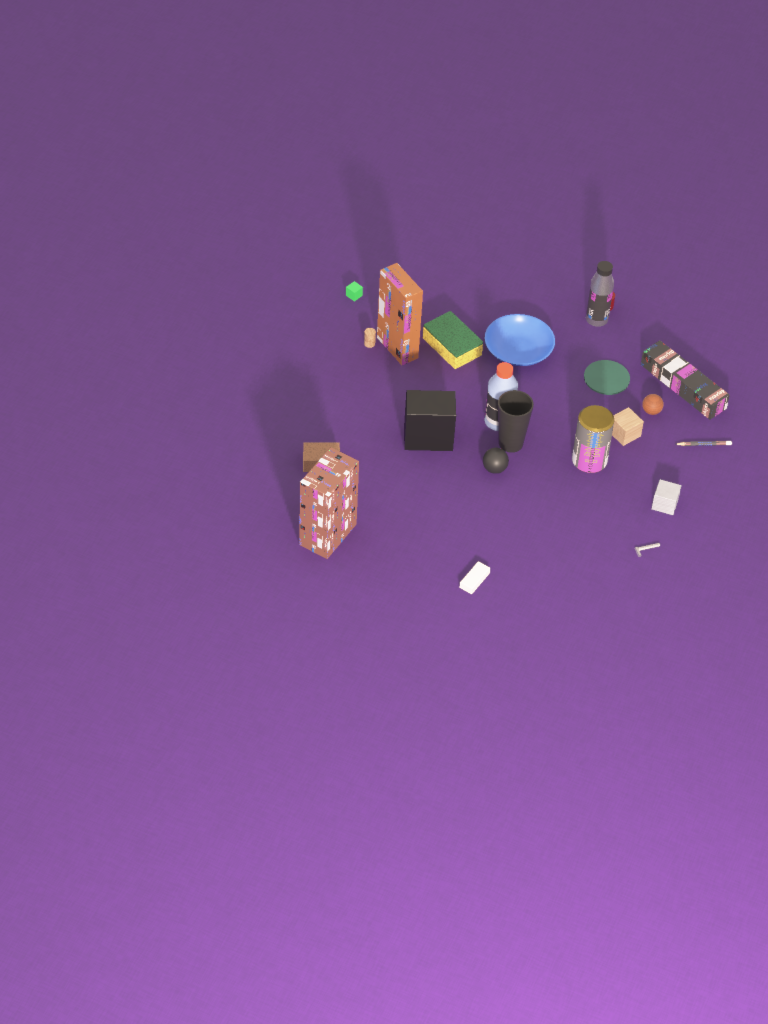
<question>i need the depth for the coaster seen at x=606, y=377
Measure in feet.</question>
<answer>14.0 ft.</answer>
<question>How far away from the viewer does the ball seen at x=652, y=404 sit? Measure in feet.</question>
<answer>13.8 ft.</answer>
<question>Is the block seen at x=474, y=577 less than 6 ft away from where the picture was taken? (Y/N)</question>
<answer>N.</answer>
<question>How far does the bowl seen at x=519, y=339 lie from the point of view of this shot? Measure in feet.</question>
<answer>14.2 ft.</answer>
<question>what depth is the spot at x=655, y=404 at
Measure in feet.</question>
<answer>13.8 ft.</answer>
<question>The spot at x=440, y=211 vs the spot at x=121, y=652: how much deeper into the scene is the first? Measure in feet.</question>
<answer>2.5 ft.</answer>
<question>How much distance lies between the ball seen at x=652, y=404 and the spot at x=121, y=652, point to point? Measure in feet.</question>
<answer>3.7 ft.</answer>
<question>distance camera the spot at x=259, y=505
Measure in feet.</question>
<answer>13.3 ft.</answer>
